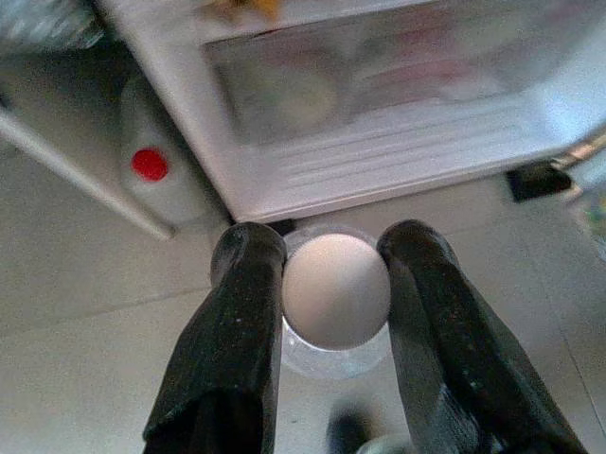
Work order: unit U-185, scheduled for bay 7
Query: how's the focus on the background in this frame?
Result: The background is soft and blurry, especially towards the top.
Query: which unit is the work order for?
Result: The work order is for unit U-185.
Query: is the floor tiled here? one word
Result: Yes
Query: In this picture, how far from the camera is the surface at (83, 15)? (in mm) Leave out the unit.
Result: 190
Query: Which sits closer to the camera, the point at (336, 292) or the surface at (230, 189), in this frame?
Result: point at (336, 292)
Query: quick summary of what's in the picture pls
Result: Two black gripper fingers are around a pale round object above a tiled floor, with an open fridge and a white bottle with a red cap behind.
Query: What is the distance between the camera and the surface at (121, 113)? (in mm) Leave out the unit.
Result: 518
